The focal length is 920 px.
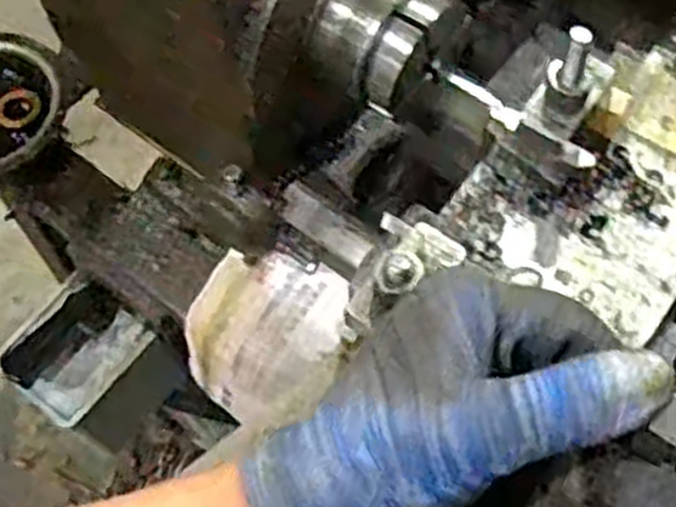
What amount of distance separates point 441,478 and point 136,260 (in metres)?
0.469

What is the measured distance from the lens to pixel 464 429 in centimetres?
25.2

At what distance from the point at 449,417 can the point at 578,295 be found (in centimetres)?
18.9

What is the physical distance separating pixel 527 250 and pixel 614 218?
0.154ft

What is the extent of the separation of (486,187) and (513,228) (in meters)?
0.026

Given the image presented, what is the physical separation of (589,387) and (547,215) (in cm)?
20.1

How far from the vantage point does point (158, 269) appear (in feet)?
2.255

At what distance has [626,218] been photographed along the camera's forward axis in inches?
17.37

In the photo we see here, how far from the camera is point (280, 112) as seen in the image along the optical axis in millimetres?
527

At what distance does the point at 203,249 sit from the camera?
27.14 inches

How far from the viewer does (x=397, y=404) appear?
0.262 metres

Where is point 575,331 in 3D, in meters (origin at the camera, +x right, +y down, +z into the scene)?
(0.073, 0.023, 0.282)

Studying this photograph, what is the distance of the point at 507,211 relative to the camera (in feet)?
1.455

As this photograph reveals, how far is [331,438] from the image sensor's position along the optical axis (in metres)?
0.274

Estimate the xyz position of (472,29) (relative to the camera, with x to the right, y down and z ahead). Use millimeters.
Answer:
(113, -187, 754)

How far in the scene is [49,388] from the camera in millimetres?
685

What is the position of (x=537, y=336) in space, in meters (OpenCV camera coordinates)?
(0.061, 0.025, 0.281)
